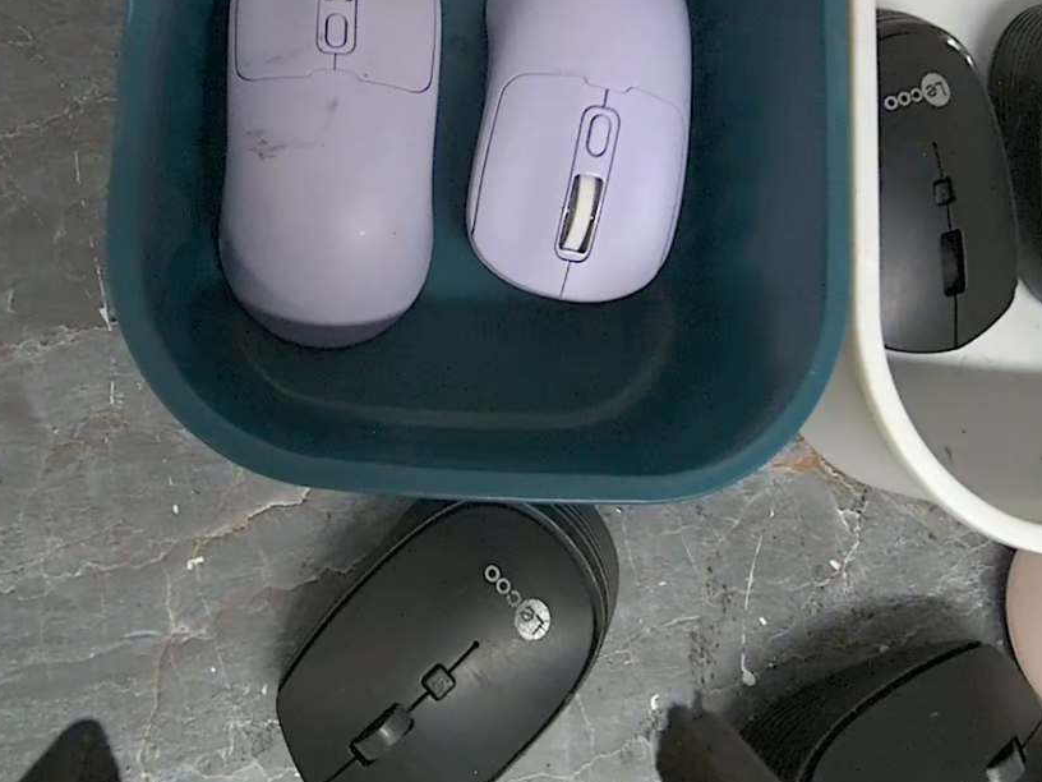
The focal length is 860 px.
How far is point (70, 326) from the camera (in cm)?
24.1
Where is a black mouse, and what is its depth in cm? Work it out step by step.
Location: (442, 663)
Opposite edges: (358, 573), (544, 728)
Size in pixels = √((544 − 358)² + (728 − 573)²) = 242 px
Real size ≈ 5.8 cm
Distance from the camera = focal length × real size ÷ size in pixels = 860 × 5.8 ÷ 242 = 20.6 cm
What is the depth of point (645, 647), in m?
0.243
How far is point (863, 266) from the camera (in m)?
0.194
